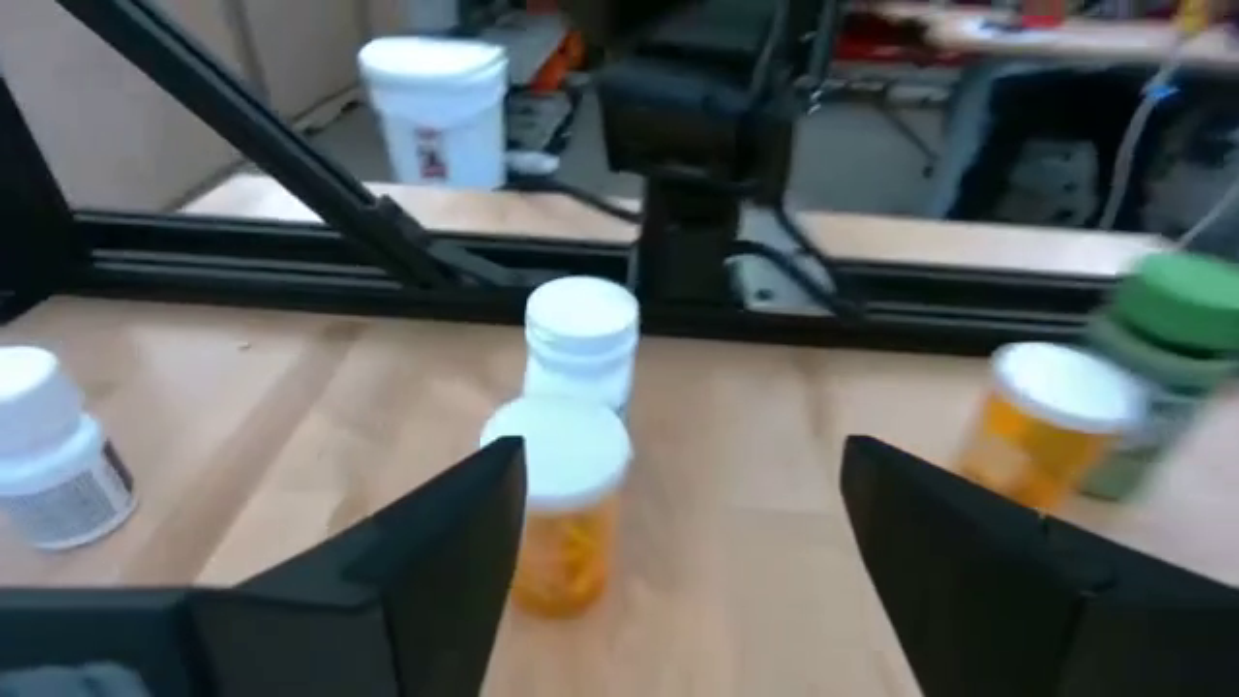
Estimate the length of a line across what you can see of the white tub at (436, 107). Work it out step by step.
Physical span ≈ 37.7 cm
Edges: (375, 110), (502, 113)
Apparent span = √((502 - 375)² + (113 - 110)²) = 127 px
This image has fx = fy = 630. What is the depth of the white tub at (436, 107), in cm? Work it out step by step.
Depth = focal length × physical span / apparent span = 630 × 37.7 / 127 = 187.0 cm
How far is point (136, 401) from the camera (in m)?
0.285
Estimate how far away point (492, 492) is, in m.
0.085
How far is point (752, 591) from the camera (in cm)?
22.3
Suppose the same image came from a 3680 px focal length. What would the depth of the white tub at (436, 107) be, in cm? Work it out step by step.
Depth = focal length × physical span / apparent span = 3680 × 37.7 / 127 = 1092.4 cm
